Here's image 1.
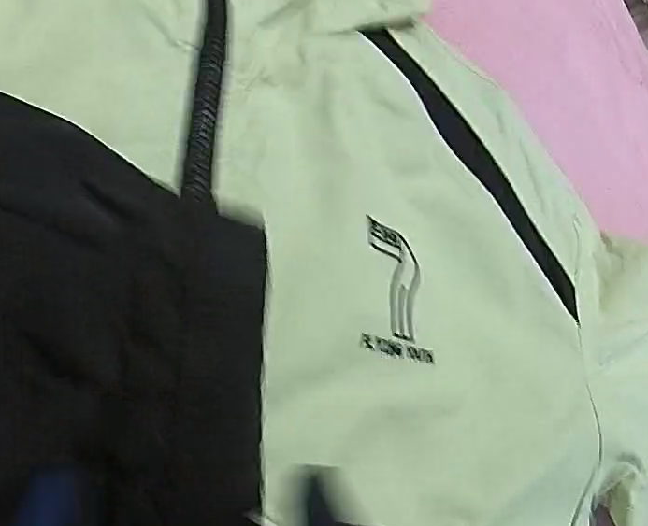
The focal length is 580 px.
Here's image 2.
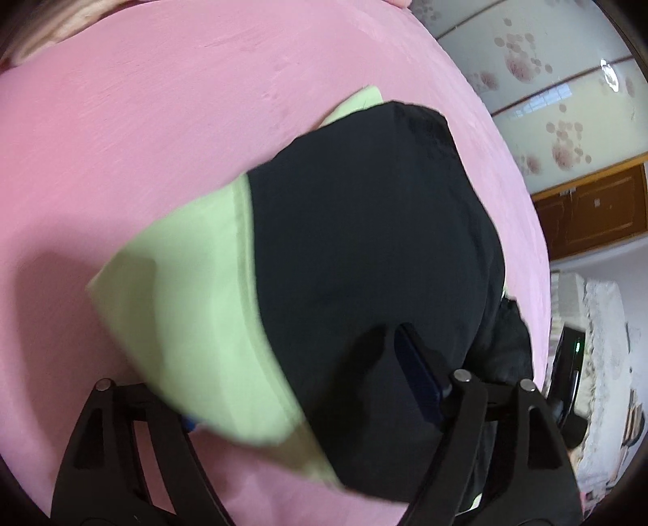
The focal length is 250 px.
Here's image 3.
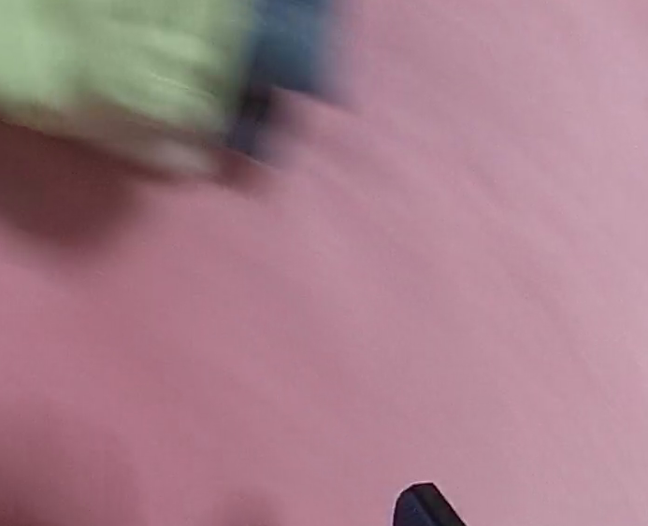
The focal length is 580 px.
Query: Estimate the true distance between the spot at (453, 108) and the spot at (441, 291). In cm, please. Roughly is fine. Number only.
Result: 9
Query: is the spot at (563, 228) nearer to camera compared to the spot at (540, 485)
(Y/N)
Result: N
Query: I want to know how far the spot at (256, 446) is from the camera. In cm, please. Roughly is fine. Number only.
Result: 19
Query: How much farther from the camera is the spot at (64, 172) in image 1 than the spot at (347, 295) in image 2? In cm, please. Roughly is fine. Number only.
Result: 3
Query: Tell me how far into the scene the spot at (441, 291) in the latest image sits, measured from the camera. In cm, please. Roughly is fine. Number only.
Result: 22
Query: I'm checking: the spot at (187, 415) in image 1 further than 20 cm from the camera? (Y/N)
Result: N
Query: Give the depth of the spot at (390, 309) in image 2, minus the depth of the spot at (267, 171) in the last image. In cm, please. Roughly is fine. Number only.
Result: -7
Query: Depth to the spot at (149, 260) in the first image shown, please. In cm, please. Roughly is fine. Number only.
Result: 18
